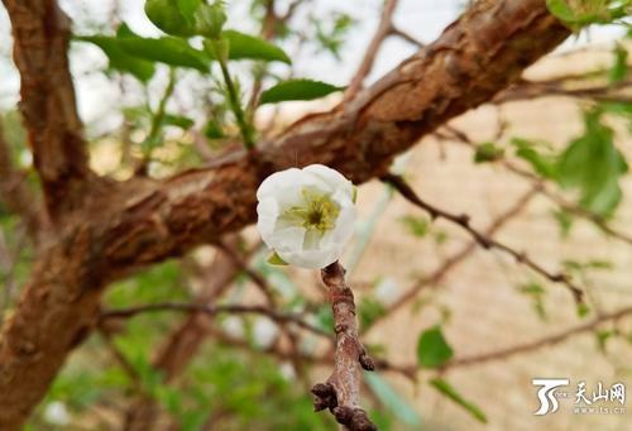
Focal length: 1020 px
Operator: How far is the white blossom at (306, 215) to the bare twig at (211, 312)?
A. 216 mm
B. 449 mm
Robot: A
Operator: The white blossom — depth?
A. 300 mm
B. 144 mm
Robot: A
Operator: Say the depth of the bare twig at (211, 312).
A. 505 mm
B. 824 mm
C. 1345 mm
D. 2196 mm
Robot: A
